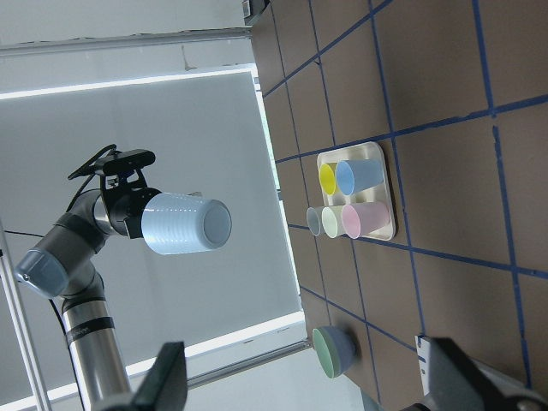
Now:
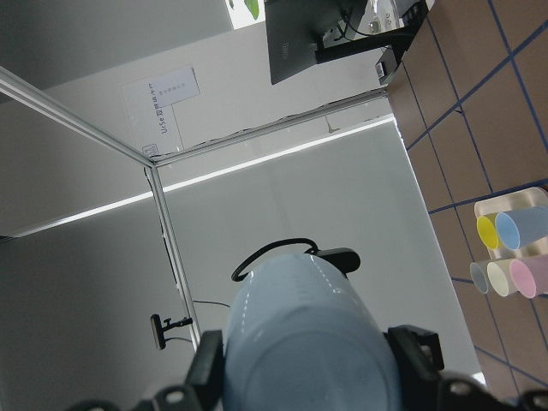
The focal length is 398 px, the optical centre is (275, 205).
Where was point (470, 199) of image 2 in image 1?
[314, 151]
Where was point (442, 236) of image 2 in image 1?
[284, 185]
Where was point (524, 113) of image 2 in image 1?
[373, 71]
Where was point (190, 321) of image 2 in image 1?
[1, 253]
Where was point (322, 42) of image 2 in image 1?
out of view
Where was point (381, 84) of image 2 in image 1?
[246, 24]
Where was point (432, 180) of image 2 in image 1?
[283, 129]
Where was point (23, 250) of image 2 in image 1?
out of view
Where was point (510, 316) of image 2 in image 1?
[333, 258]
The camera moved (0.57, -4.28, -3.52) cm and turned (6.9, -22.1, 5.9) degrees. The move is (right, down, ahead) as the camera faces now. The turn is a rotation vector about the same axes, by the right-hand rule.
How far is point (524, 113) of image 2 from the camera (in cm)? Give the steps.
In image 1: (373, 71)
Lens distortion: small
With the camera's turn undone = (373, 71) rotated by (-6.9, 22.1, -5.9) degrees = (540, 84)
Disparity in y = 84 - 113 = -29 px
Pixels from centre = 84 - 205 = -121 px
Depth = (focal length × move down - pixels from centre × move ahead) / disparity = (398 × (-4.28) - (-121) × (-3.52)) / (-29) = (-1703.44 - 425.92) / (-29) = -2129.36 / (-29) = 73.4 cm
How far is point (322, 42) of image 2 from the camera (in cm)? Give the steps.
In image 1: out of view, so can't triangulate
Estimated depth ≈ 139.5 cm
